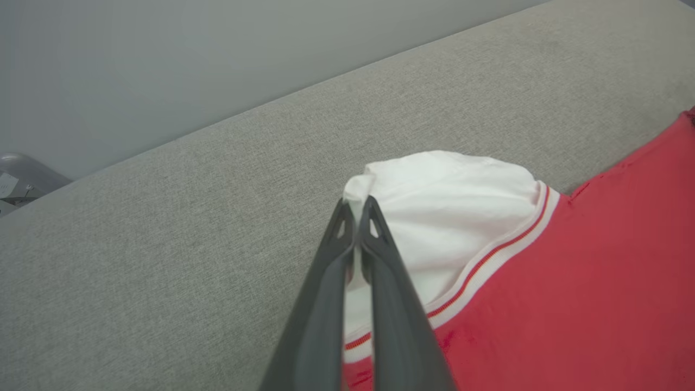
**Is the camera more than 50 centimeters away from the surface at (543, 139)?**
no

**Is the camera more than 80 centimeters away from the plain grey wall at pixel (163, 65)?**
no

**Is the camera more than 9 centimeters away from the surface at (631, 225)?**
yes

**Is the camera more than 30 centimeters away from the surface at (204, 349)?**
no

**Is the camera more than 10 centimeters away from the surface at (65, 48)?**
yes

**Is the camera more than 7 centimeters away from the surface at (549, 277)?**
yes

